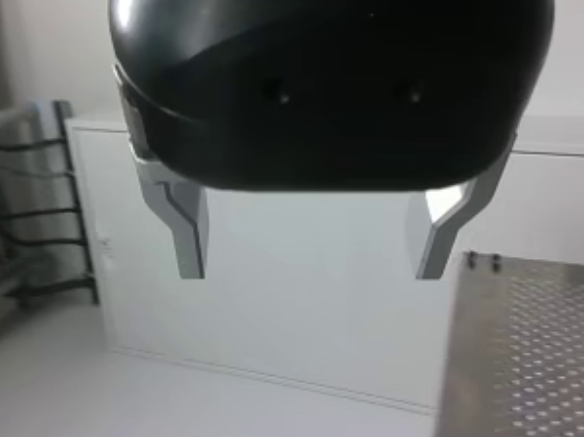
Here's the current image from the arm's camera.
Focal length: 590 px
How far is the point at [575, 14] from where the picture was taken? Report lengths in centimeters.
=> 129.5
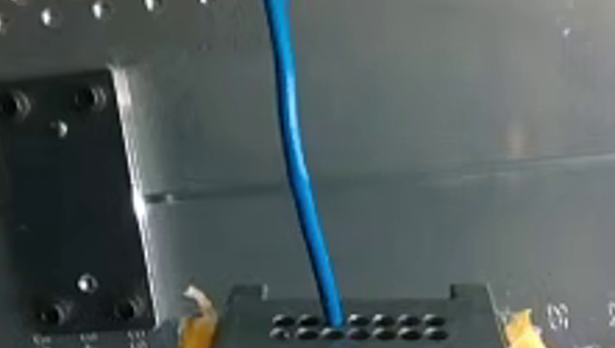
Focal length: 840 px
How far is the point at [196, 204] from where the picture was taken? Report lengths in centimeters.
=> 31.2
